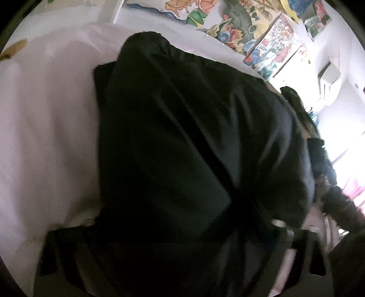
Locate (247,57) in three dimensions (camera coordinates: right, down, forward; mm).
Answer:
(296, -443, 479)

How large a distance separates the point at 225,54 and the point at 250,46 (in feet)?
0.456

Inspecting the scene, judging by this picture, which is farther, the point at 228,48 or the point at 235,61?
the point at 235,61

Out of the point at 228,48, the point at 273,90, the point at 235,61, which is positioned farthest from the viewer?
the point at 273,90

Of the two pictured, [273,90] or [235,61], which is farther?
[273,90]

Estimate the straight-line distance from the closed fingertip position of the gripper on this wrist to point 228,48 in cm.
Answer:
57.6

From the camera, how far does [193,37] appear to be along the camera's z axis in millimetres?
352

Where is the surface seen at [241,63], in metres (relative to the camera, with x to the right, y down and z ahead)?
(0.274, -0.422, 0.506)

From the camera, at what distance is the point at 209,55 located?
0.439 m

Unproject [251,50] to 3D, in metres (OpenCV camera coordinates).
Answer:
(0.304, -0.465, 0.437)

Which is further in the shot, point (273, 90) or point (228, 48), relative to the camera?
point (273, 90)

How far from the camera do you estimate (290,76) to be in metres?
0.639

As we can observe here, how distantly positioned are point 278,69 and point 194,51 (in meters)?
0.608

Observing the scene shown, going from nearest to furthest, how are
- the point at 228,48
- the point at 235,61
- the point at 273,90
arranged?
1. the point at 228,48
2. the point at 235,61
3. the point at 273,90

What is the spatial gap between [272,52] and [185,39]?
47.2 cm

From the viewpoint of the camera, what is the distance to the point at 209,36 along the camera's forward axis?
1.185 ft

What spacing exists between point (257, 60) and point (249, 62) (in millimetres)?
53

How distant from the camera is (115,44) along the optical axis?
0.464 feet

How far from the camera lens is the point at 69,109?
0.080m

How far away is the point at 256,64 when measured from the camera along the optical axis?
1.714ft

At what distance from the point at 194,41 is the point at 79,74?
0.442 meters

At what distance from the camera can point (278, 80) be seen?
2.172 feet

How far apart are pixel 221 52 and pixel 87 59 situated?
518 mm

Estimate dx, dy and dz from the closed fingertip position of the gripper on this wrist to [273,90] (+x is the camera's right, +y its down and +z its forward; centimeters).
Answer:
(48.3, -37.1, 43.6)

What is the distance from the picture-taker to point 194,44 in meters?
0.380
